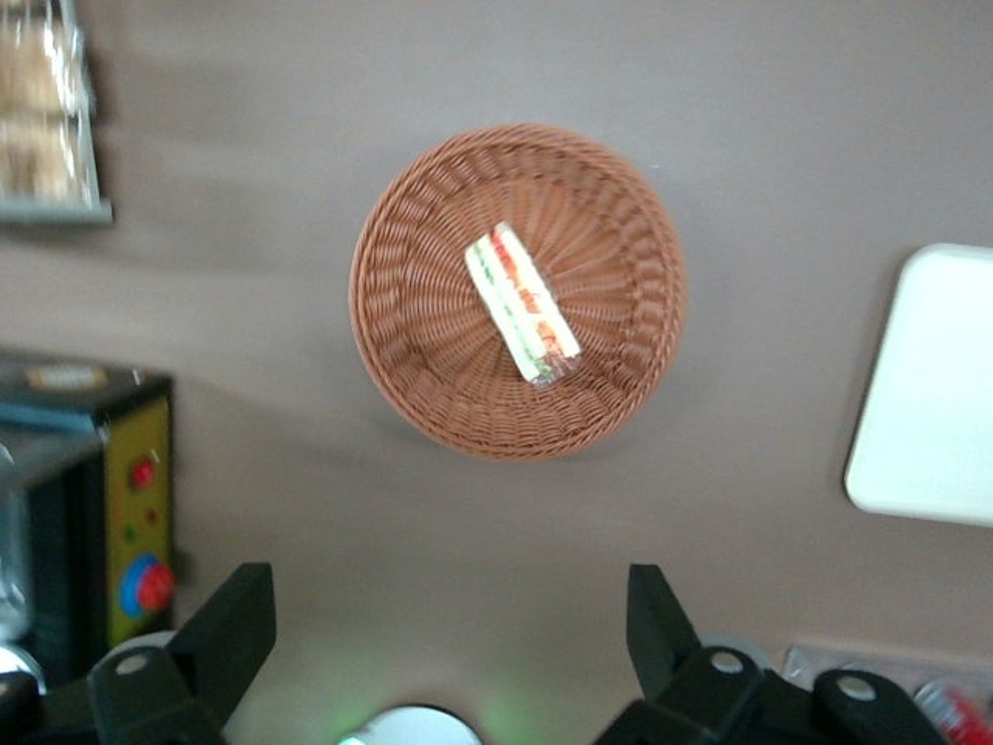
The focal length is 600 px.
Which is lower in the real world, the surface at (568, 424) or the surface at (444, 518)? The surface at (444, 518) is lower.
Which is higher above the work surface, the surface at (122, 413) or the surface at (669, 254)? It's the surface at (122, 413).
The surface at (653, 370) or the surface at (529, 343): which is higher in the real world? The surface at (529, 343) is higher.
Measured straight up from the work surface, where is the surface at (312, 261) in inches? It's 0.0 inches up.
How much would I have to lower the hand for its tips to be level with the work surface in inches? The drop is 17.2 inches.
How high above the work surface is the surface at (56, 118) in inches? Its height is 1.2 inches.
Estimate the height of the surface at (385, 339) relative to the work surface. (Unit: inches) It's 1.3 inches up.
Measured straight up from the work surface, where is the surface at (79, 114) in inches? It's 1.0 inches up.
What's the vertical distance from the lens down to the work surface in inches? It's 22.9 inches up.
